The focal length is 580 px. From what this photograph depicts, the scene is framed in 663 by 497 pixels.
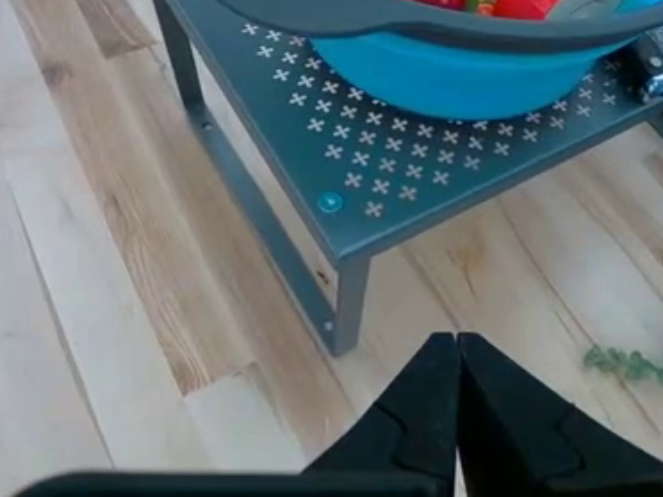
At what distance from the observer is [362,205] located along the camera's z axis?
0.753 feet

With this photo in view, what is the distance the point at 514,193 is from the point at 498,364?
1.089ft

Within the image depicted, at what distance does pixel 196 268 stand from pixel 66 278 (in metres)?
0.07

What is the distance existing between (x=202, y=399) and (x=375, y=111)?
0.19 meters

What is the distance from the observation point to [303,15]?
0.16 m

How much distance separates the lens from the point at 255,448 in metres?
0.32

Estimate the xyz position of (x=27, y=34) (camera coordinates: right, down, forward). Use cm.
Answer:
(-22.4, -15.9, 46.1)

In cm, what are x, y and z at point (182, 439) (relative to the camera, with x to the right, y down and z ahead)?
(-7.8, 10.2, 31.9)

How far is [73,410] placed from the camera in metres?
0.33

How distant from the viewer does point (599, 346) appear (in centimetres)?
34.1

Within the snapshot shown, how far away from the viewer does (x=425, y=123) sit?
0.25 meters

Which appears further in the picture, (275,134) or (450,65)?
(275,134)

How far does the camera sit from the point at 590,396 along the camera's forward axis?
327 millimetres

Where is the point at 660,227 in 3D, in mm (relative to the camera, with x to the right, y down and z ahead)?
(233, -15, 384)

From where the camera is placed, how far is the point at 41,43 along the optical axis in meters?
0.46

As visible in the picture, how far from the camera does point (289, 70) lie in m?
0.26

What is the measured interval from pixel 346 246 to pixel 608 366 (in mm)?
210

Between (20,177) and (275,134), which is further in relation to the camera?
(20,177)

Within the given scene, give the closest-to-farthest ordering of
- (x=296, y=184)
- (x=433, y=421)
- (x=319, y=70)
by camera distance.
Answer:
(x=433, y=421)
(x=296, y=184)
(x=319, y=70)

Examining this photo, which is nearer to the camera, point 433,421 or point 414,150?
point 433,421

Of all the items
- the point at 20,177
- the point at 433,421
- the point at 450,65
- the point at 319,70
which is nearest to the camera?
the point at 433,421

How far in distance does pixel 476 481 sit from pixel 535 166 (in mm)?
190

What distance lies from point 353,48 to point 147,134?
9.59 inches
